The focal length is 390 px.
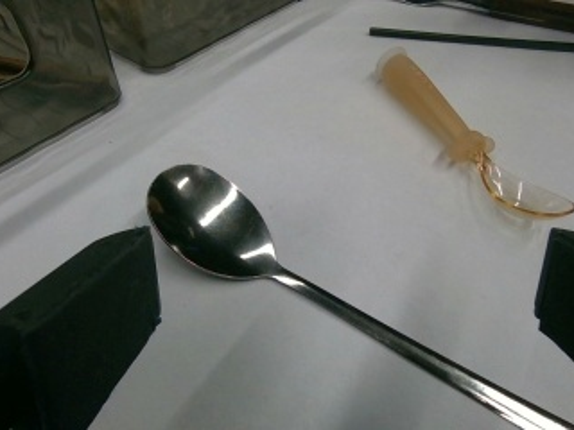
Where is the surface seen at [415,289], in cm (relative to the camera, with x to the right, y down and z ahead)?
(4.8, 2.8, 14.4)

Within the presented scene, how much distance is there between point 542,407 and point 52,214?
0.186 m

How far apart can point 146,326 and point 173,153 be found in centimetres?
11.5

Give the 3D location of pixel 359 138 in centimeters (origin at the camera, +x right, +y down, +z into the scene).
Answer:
(3.7, -3.9, 19.5)

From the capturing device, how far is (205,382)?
4.71 inches

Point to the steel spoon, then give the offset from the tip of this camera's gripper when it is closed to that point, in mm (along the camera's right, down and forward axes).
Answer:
[208, 219], offset (-44, -6, 28)

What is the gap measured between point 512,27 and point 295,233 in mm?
266

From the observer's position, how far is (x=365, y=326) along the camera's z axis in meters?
0.133

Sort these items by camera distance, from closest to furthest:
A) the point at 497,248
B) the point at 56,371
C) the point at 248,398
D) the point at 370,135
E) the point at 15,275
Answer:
the point at 56,371, the point at 248,398, the point at 15,275, the point at 497,248, the point at 370,135

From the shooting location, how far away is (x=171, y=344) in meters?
0.126

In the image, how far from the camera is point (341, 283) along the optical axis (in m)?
0.144

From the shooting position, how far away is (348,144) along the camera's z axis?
19.2 centimetres

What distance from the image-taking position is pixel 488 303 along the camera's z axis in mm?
142

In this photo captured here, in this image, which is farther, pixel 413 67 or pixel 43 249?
pixel 413 67

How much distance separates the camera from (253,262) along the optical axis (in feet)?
0.468

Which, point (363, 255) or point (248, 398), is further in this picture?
point (363, 255)

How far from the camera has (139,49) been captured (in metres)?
0.207

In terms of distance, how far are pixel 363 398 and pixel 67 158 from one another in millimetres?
153
